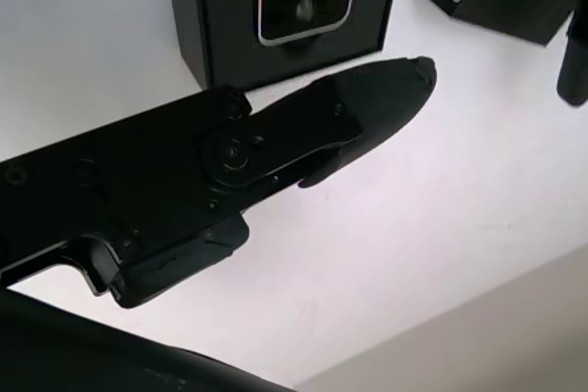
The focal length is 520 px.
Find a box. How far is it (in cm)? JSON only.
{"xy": [264, 13], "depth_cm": 19.8}
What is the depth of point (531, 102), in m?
0.423
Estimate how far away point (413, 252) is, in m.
0.561
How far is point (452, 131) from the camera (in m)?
0.404
